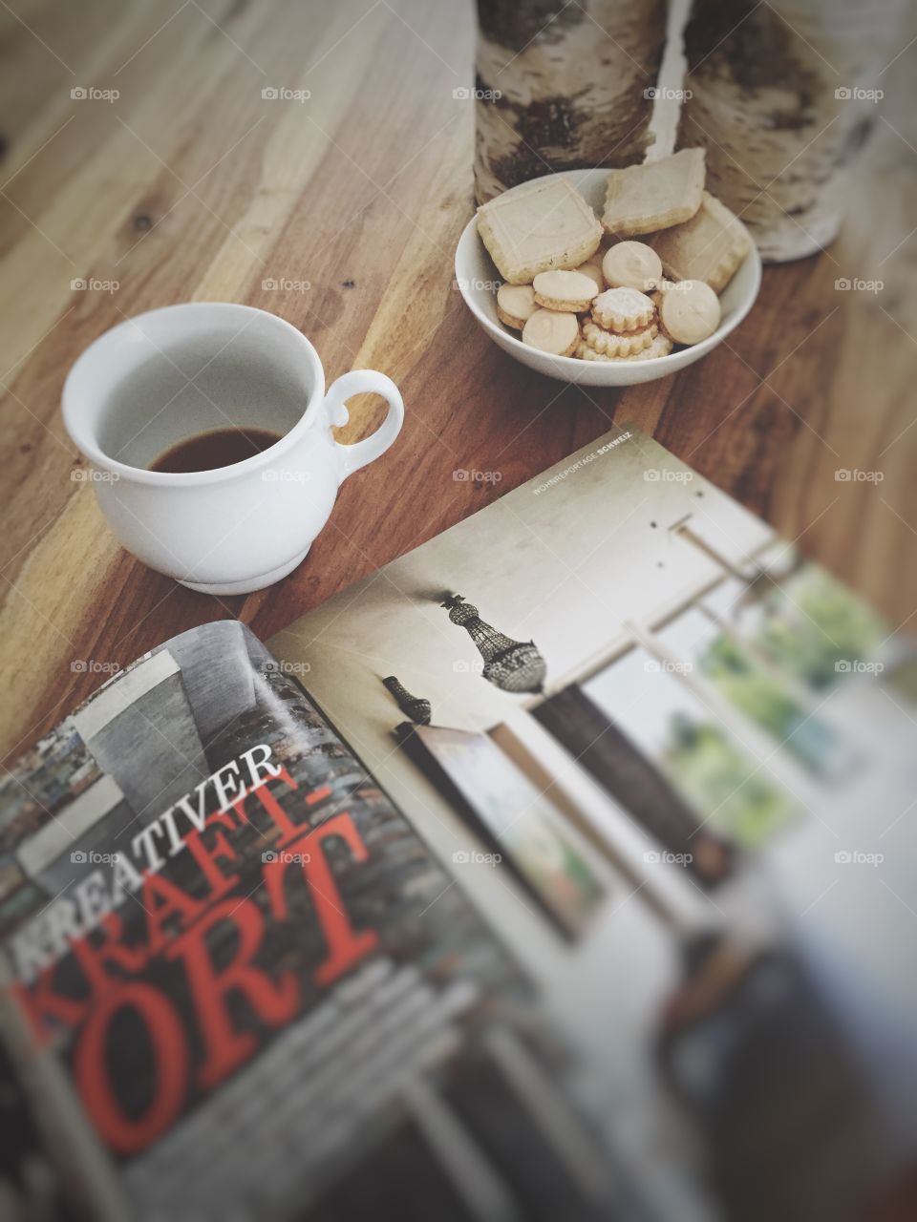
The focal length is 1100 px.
Operator: What's the depth of the white bowl at (589, 370) in this frame?
A) 14 cm
B) 45 cm
C) 25 cm
D) 7 cm
Robot: B
Operator: Tell me the distance between the camera and the cookie at (538, 229).
A) 47 cm
B) 22 cm
Robot: A
Operator: What distance separates the white bowl at (589, 370) from the cookie at (538, 229)?
A) 3 cm
B) 7 cm
Robot: B
Operator: Does the cookie at (538, 229) fit in 4 cm of space side to side?
A) No
B) Yes
Robot: A
Operator: Give me the width of the white bowl at (589, 370), please.
A) 12 cm
B) 7 cm
C) 4 cm
D) 19 cm
Robot: A
Operator: Is the breadth of the white coffee cup at (206, 397) smaller than 15 cm?
A) Yes
B) No
Robot: A
Operator: Work out how far the round cookie at (618, 340) is from the camera's viewpoint.
A) 85 cm
B) 46 cm
Robot: B
Operator: Please, the length of the round cookie at (618, 340)?
A) 1 cm
B) 3 cm
C) 6 cm
Robot: B
